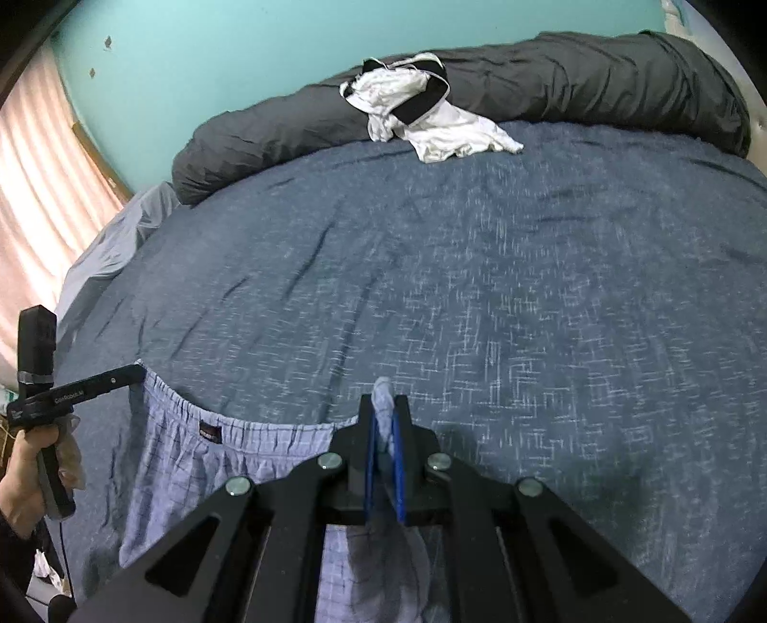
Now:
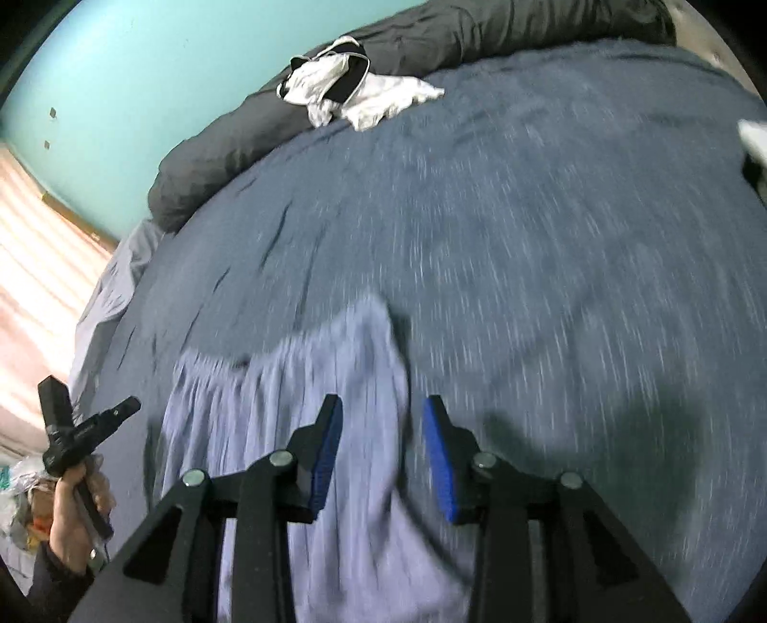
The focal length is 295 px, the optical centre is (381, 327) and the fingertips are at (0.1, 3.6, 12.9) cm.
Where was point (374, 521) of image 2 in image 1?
out of view
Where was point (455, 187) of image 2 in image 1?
[540, 278]
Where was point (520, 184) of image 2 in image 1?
[610, 297]
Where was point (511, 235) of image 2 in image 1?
[596, 360]
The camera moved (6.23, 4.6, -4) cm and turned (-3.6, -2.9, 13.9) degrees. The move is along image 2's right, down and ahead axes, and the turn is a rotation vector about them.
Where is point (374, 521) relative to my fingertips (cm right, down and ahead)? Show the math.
In image 1: out of view, so can't triangulate
Depth ~ 14.5 cm
Right of the camera ~ -0.4 cm
Down from the camera ~ 11.3 cm
From the fingertips = (right, down, depth) - fingertips = (-0.4, 11.3, 14.5) - (0.1, 3.6, 12.9) = (-0.5, 7.7, 1.6) cm
Between the fingers? no
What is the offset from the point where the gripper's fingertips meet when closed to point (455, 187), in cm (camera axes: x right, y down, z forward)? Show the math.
In image 1: (540, 278)
Lens distortion: too large to triangulate
Depth ~ 25.7 cm
Right of the camera ~ 7.2 cm
Down from the camera ~ -13.7 cm
From the fingertips = (right, down, depth) - fingertips = (7.2, -13.7, 25.7) - (0.1, 3.6, 12.9) = (7.1, -17.3, 12.8) cm
Between the fingers? no
